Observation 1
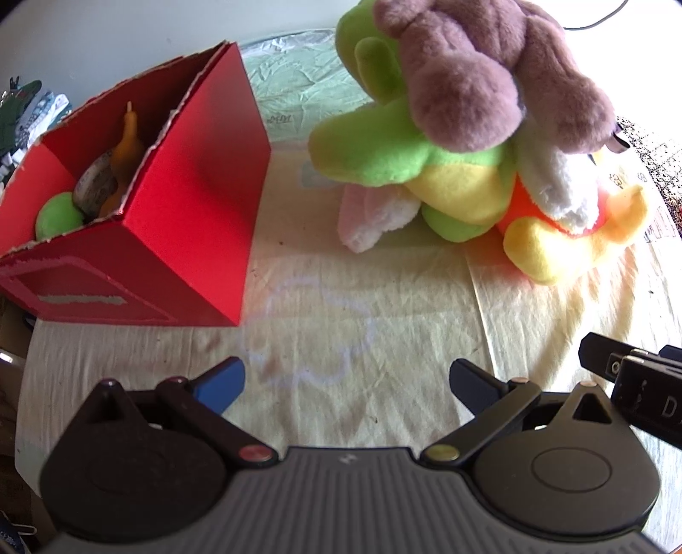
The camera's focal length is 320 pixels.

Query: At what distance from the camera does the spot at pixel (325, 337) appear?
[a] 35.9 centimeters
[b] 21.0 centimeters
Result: b
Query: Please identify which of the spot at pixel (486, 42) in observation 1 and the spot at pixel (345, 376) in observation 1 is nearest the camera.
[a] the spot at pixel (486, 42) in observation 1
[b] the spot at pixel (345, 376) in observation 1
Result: a
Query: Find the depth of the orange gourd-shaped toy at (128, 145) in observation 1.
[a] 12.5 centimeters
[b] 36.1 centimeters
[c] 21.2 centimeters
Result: c
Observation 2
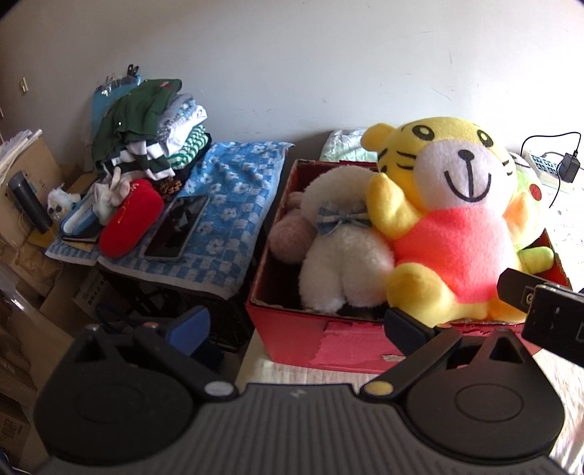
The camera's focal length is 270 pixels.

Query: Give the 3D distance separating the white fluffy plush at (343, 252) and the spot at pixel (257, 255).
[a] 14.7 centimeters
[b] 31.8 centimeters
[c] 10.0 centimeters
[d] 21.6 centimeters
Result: b
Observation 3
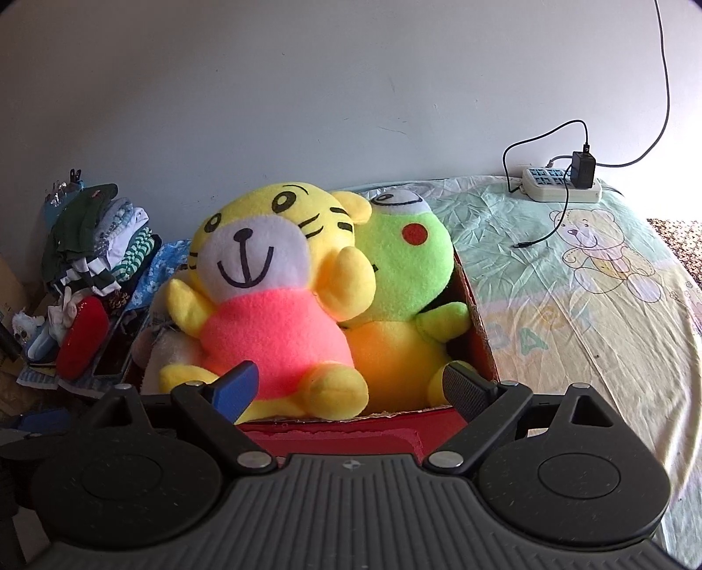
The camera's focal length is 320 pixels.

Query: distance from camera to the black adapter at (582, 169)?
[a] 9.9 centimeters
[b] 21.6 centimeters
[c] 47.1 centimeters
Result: c
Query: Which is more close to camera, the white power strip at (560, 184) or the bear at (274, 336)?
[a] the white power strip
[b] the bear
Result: b
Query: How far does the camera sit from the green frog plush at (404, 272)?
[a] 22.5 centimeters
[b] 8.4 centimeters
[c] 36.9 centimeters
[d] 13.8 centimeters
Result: a
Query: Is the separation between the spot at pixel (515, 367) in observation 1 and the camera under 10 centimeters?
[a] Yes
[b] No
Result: b
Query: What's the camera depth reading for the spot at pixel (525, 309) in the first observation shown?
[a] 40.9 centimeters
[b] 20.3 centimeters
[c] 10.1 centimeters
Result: b
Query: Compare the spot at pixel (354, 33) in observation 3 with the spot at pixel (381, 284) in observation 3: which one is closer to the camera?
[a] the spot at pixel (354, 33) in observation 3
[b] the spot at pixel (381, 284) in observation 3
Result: b
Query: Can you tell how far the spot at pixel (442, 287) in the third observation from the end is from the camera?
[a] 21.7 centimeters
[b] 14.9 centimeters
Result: a
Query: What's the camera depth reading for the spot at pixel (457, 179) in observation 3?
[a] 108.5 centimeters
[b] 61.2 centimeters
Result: b
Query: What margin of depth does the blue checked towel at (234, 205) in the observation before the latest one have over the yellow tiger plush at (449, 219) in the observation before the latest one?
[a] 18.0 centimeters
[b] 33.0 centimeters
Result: b
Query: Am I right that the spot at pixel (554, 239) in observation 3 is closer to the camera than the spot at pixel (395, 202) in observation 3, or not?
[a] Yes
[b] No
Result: b
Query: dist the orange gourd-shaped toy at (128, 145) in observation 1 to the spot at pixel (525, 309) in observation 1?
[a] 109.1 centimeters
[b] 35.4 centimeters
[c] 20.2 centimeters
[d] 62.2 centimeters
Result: b
